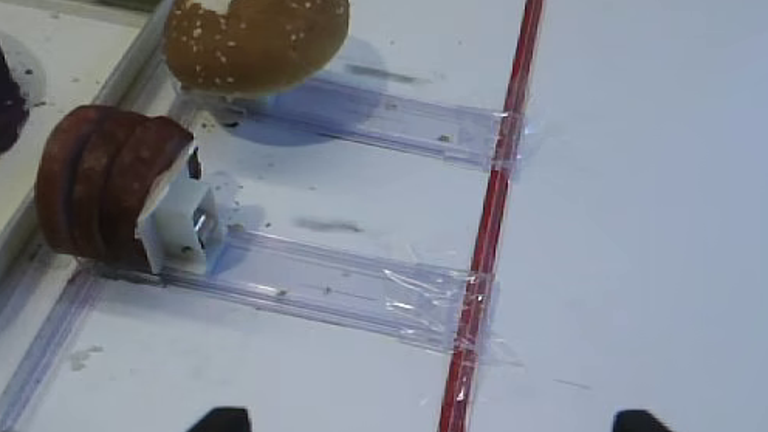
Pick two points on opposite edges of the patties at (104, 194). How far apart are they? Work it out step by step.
Actual size: about 6.1 cm
Edge pixels: (87, 259), (126, 112)
Apparent size = sqrt((126 - 87)^2 + (259 - 112)^2) = 152 px
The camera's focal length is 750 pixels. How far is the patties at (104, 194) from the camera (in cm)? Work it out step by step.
Depth = focal length * actual size / apparent size = 750 * 6.1 / 152 = 30.1 cm
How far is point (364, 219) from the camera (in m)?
0.361
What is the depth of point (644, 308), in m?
0.345
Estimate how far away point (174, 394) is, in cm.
30.1
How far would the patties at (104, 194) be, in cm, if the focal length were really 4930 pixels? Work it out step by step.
Depth = focal length * actual size / apparent size = 4930 * 6.1 / 152 = 197.8 cm
